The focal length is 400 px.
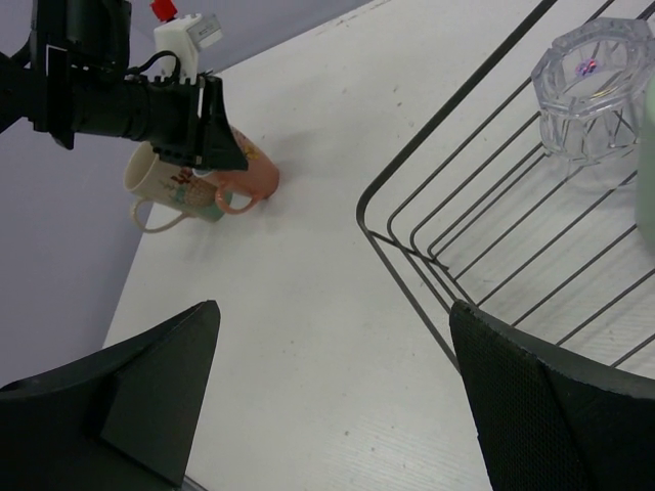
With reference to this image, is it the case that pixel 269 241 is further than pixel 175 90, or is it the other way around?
pixel 269 241

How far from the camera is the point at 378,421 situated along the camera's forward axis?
36.8 centimetres

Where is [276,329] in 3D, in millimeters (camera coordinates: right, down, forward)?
(-71, 94, 487)

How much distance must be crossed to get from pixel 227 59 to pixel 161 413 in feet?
3.019

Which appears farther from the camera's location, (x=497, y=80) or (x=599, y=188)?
(x=497, y=80)

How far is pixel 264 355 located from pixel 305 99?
38.2cm

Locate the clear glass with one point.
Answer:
[594, 86]

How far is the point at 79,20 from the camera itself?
320 mm

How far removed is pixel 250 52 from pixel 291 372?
26.79 inches

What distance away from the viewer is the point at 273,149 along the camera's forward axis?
24.49 inches

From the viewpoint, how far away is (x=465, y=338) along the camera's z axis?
0.130 metres

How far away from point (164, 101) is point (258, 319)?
0.894ft

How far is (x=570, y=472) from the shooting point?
0.071 m

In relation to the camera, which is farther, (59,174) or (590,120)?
(59,174)

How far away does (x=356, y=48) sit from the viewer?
1.898ft

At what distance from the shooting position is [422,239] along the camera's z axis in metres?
0.404

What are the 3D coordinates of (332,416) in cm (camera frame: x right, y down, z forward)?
(-0.4, 16.4, 39.9)

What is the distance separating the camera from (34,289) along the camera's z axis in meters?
0.707
